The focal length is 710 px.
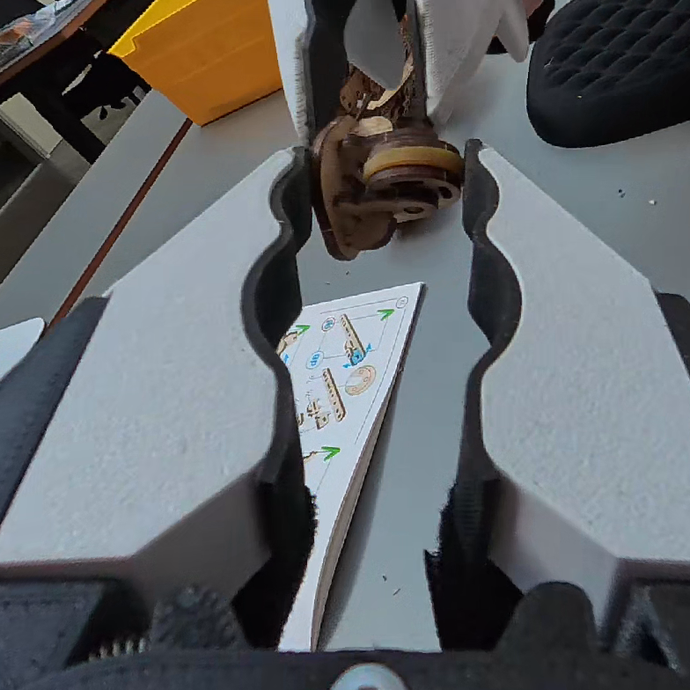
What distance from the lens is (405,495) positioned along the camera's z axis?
0.26 meters

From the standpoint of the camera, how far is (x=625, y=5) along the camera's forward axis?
0.32 m

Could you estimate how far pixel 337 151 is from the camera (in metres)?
0.14

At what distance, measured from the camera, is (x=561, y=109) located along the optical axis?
0.30 m

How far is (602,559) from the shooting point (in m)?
0.07

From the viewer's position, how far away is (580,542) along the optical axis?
0.07m

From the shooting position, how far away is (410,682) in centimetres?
5.7

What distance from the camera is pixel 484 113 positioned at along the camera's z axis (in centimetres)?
37.3

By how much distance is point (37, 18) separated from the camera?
2.47 m
